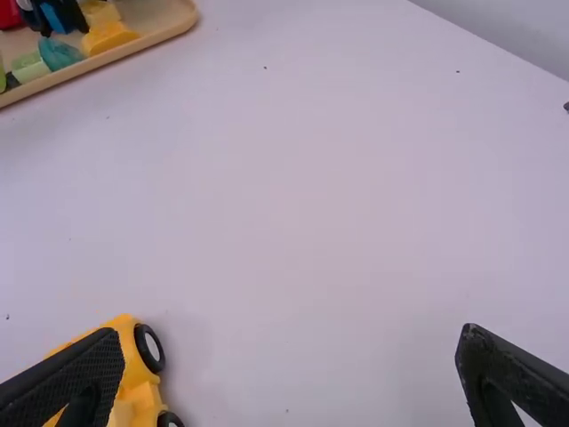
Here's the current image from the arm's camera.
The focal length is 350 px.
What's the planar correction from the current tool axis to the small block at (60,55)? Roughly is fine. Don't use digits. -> Left by nine inches, up by three inches
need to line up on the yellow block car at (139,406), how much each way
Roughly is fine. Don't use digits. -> Left by three inches, down by three inches
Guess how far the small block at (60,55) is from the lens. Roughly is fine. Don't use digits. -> Fourteen inches
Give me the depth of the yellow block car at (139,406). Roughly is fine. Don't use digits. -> Six inches
